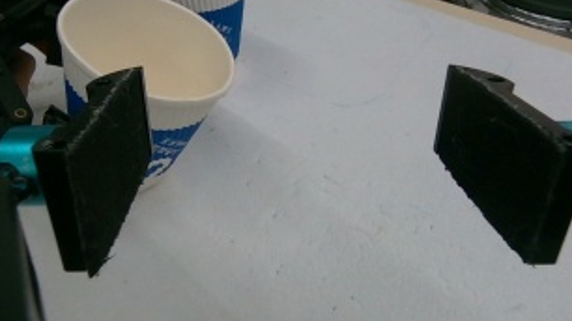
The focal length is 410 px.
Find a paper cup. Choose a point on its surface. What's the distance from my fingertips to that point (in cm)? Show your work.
Where the fingertips would meet: pixel (294, 136), depth ≈ 11.2 cm
Paper cup: pixel (126, 28), depth ≈ 20.1 cm
Forward = object depth − fingertip depth = 20.1 − 11.2 = 8.9 cm
Right of the fingertips ≈ -7.6 cm
Down from the fingertips ≈ -4.8 cm
Straight-line distance = √(forward² + right² + down²) = √(8.9² + (-7.6)² + (-4.8)²) = 12.6 cm
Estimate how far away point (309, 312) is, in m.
0.189
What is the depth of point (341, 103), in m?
0.305
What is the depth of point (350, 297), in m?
0.195
